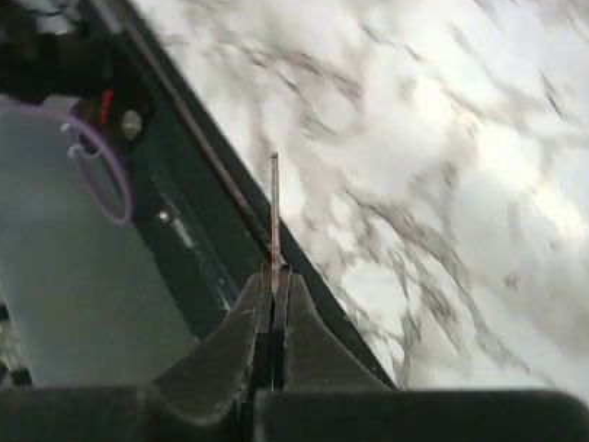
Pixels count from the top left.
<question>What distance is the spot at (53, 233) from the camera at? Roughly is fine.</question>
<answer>29 inches</answer>
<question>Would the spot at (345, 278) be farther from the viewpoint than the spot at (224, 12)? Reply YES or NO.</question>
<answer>NO</answer>
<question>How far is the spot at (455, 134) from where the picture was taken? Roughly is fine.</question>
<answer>13 inches</answer>
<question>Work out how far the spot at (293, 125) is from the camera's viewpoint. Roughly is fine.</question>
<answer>16 inches</answer>
